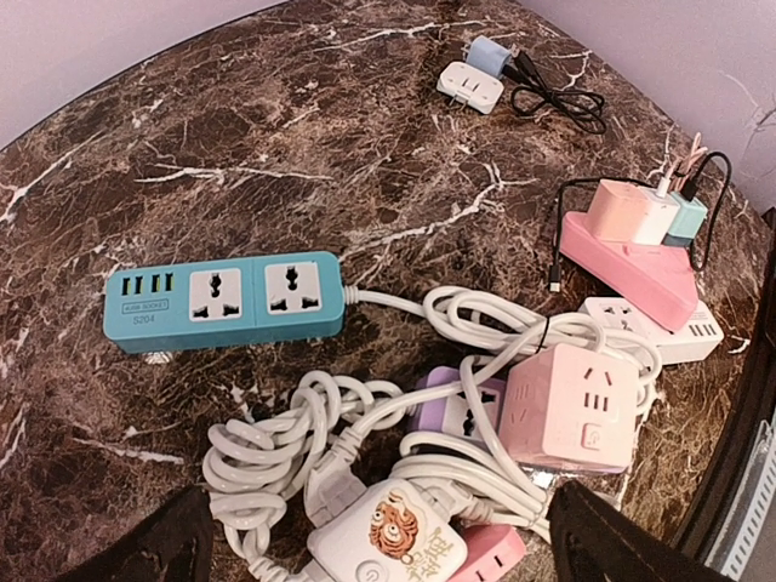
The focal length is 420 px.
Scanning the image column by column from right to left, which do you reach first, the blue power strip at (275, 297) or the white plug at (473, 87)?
the white plug
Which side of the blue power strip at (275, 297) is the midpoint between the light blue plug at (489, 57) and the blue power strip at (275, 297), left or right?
right
